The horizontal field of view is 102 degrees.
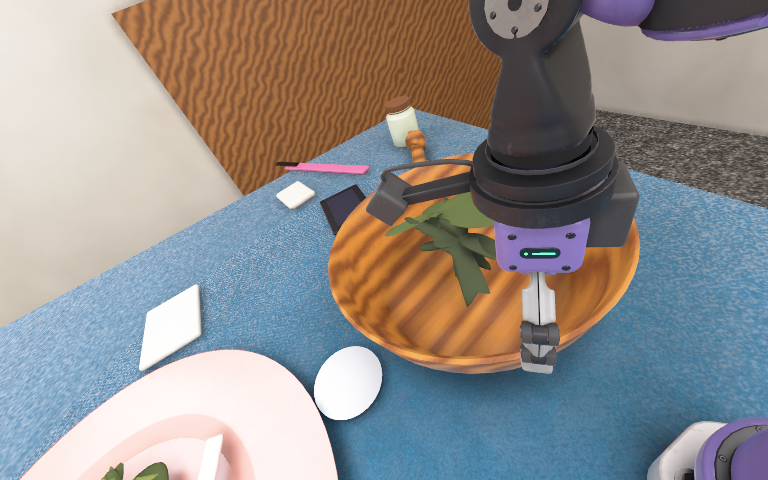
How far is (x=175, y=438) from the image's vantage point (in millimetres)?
490

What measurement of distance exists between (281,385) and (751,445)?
500mm

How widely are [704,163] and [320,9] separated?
1.998m

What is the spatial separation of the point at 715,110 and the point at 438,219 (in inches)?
84.54

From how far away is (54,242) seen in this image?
1.348 metres

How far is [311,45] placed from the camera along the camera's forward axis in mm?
1433

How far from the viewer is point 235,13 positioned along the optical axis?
1.254m

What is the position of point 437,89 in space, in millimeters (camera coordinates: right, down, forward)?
(319, -896, 1849)

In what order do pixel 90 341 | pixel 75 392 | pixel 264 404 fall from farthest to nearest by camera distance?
pixel 90 341, pixel 75 392, pixel 264 404

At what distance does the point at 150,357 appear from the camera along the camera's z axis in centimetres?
62.9

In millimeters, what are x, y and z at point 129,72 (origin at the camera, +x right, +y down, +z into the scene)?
(-992, -653, 1210)

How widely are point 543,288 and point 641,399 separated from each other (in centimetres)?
31.1

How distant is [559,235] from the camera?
15.1cm

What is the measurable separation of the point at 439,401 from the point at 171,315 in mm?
631

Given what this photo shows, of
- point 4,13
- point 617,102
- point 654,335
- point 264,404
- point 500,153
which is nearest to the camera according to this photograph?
point 500,153

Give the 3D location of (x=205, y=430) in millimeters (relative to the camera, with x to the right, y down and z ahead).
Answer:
(-275, 294, 479)

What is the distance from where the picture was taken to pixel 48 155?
121.2 cm

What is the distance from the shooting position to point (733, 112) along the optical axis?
1611mm

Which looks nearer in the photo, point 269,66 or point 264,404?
point 264,404

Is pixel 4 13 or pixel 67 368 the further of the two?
pixel 4 13

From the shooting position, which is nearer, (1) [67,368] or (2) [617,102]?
(1) [67,368]

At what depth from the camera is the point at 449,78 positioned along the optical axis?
72.95 inches

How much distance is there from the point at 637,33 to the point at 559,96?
2.430 meters
